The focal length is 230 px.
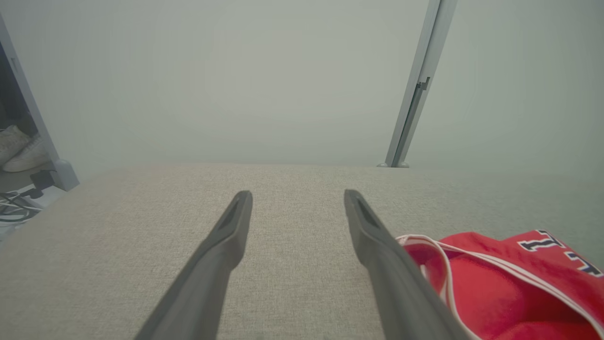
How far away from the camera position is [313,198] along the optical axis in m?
0.31

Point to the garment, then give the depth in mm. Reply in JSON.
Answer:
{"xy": [495, 287], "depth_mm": 161}

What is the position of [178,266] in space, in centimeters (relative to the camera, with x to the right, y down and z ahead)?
(-11.4, 7.8, 20.9)

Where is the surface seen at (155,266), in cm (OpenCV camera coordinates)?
(-13.6, 7.8, 20.8)

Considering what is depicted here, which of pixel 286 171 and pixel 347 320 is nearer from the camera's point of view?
pixel 347 320

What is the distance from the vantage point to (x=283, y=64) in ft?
1.86

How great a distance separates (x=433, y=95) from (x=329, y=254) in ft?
2.08

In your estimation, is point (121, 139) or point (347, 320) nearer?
point (347, 320)

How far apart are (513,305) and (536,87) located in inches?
32.77

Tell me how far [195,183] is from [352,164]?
1.666 ft

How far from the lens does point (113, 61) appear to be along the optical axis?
51.8 centimetres

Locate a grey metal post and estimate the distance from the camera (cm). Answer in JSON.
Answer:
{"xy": [415, 94], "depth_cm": 65.2}

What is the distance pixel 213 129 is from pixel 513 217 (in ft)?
2.13

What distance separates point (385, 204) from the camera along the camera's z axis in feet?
1.01

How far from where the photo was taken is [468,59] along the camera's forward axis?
61.0 centimetres

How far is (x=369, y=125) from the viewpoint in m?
0.67

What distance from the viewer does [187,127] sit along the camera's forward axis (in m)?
0.61

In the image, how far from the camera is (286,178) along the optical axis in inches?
14.11

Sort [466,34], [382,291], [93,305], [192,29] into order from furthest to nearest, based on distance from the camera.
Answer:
[466,34]
[192,29]
[93,305]
[382,291]
